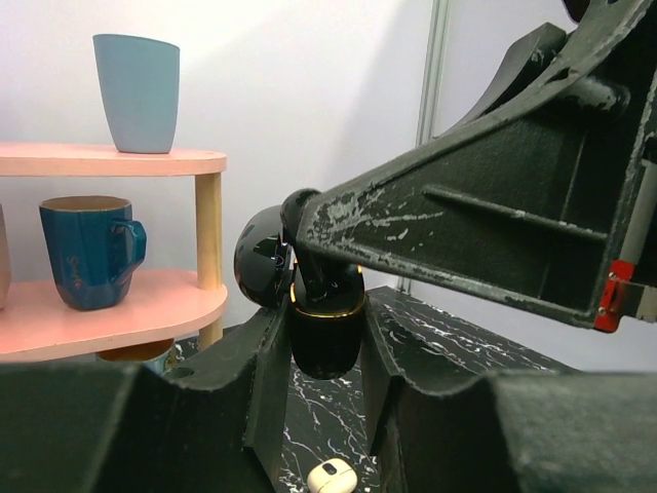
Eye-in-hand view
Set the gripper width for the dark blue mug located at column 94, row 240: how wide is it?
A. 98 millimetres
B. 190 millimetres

A

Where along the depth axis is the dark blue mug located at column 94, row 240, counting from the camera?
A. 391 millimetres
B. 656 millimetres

A

